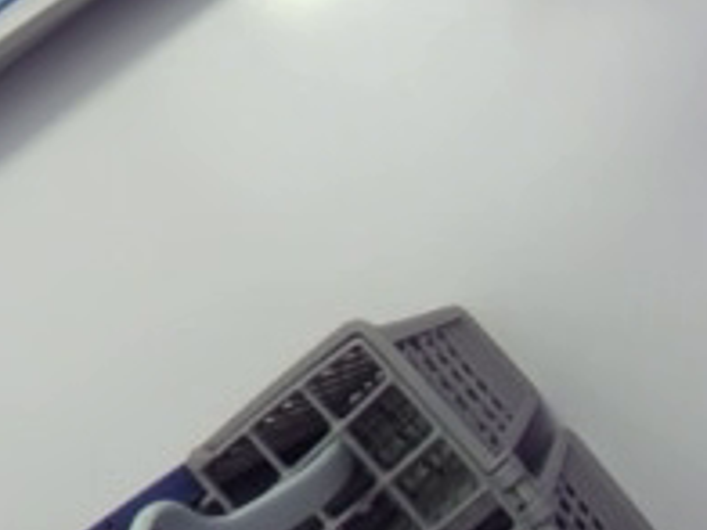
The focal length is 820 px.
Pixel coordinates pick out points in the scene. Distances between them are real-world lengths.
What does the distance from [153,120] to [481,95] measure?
144 millimetres

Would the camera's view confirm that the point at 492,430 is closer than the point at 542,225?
Yes

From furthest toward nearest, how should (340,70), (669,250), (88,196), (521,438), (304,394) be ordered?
(88,196), (340,70), (669,250), (521,438), (304,394)

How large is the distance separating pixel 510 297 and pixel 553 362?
29 millimetres

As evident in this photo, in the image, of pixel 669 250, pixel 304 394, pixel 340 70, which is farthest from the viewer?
pixel 340 70

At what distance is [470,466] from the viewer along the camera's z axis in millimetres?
188

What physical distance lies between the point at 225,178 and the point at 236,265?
0.121 ft

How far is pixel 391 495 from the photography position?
190 millimetres

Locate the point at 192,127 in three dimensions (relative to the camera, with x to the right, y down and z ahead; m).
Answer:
(-0.067, -0.059, 0.344)

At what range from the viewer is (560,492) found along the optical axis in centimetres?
22.9

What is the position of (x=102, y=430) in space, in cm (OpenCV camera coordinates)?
(-11.6, 7.8, 36.5)

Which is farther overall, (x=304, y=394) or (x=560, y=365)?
(x=560, y=365)

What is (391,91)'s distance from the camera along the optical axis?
0.317 metres

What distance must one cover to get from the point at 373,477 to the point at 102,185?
22.1 cm

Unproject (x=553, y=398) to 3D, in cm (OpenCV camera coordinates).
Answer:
(7.7, 4.8, 29.9)

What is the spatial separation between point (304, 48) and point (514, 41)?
8.5 cm

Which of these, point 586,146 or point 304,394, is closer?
point 304,394

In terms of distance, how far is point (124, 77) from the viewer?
0.355m

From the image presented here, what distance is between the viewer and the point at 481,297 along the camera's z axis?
30.8cm

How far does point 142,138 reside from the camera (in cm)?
35.3

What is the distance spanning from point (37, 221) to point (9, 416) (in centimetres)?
10.3

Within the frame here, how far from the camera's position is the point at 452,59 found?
0.308m

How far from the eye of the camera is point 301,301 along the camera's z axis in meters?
0.331
